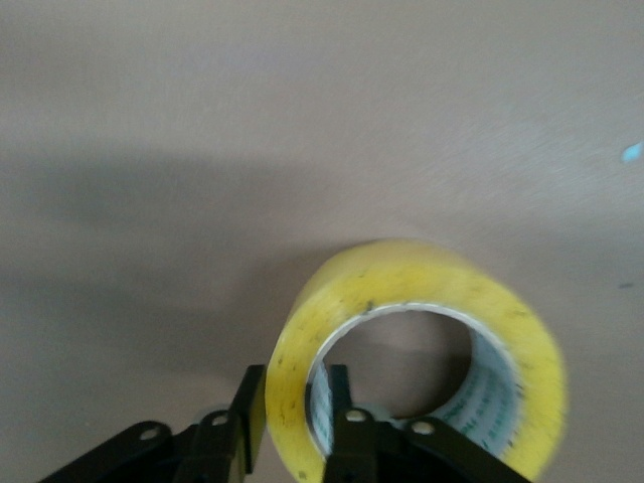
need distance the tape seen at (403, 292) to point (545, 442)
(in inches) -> 3.0 in
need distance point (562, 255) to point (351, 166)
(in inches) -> 4.1 in
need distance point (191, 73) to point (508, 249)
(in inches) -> 6.6 in
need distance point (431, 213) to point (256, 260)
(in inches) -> 3.4 in
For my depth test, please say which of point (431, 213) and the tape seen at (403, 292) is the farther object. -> point (431, 213)
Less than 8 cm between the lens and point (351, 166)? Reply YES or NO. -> NO
